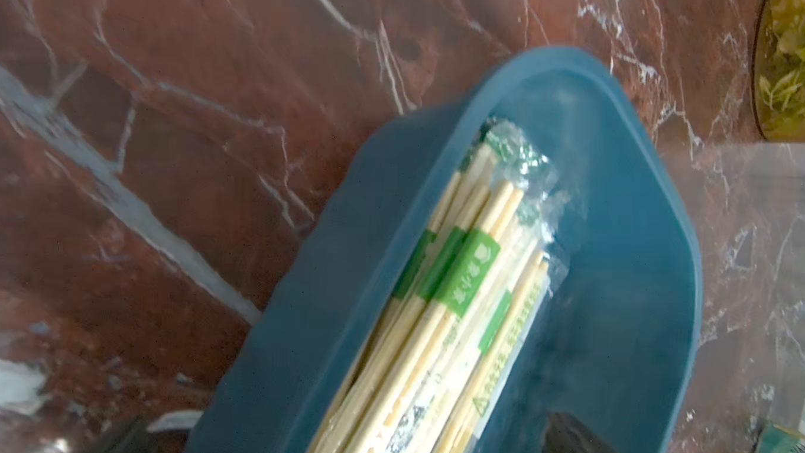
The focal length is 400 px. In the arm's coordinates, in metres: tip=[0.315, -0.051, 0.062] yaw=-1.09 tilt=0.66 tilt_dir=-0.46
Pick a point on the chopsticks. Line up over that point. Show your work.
Chopsticks: pixel (450, 314)
Spot straight below the gripper: (265, 349)
Gap right in the picture ≈ 0.048 m
Gap up in the picture ≈ 0.014 m
Picture right, in the arm's axes = (cos(yaw), sin(yaw)) = (cos(-1.09), sin(-1.09)) = (0.462, -0.887)
Picture up, in the arm's axes = (-sin(yaw), cos(yaw)) = (0.887, 0.462)
Move = gap right × picture right + gap up × picture up = 0.048 × (0.462, -0.887) + 0.014 × (0.887, 0.462) = (0.035, -0.036) m
Goal = tip + move = (0.315, -0.051) + (0.035, -0.036) = (0.350, -0.087) m
Distance to move = √(0.035² + (-0.036)²) = 0.050 m
Lined up before the move (within 0.02 m)? 0.050 ≥ 0.02, so no
